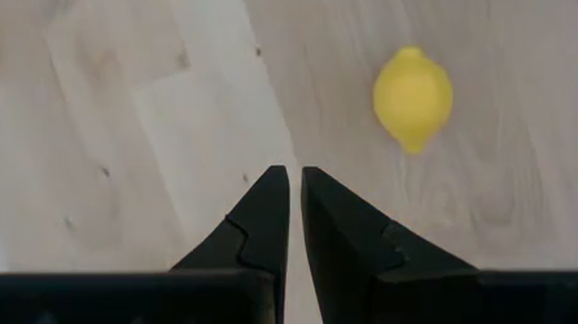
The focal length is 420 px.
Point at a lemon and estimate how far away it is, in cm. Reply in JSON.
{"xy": [412, 100], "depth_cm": 22.3}
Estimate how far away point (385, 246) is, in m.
0.066
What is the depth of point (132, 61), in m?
0.283
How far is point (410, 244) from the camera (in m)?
0.067
